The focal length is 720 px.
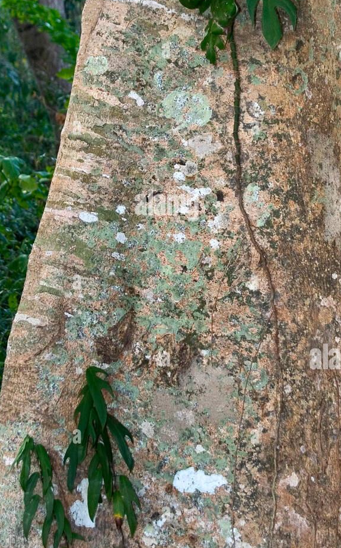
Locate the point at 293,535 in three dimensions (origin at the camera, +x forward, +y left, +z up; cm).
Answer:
(212, -35, -75)

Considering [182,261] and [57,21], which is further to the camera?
[57,21]

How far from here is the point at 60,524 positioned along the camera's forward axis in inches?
82.5

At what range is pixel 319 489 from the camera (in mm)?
2121

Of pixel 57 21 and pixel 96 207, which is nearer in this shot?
pixel 96 207

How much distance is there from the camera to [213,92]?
2253 mm

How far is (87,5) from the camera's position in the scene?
2.32m

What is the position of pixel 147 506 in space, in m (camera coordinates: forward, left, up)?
(2.19, 0.07, -0.69)

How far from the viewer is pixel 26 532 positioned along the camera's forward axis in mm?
2104

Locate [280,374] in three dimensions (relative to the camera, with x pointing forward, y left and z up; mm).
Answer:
(2171, -327, -298)

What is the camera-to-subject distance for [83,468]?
2.18 meters

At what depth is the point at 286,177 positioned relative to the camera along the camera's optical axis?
2.23m

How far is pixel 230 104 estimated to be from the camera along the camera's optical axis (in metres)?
2.25

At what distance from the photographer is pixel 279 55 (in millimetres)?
2255

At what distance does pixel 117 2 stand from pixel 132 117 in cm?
39

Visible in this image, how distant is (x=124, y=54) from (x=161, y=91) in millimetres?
168

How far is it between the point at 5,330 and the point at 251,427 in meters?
2.06

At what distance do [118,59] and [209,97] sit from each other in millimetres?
313

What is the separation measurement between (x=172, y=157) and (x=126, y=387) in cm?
73

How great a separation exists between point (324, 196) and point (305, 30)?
0.53 meters

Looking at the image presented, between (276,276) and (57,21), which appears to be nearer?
(276,276)
